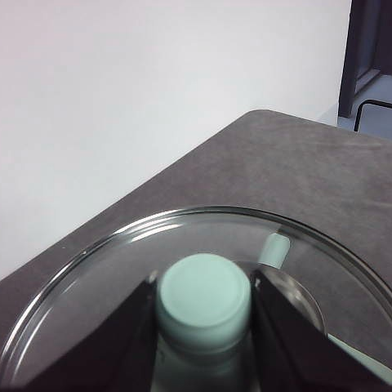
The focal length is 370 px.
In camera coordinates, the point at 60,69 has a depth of 56.6 centimetres.
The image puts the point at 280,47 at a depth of 103.3 centimetres.
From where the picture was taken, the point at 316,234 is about 17.1 centimetres away.
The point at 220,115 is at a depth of 92.4 centimetres.
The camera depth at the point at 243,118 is 98.8 centimetres.
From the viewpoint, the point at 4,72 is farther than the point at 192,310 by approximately 40.6 centimetres.
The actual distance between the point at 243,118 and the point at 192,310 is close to 92.6 centimetres.
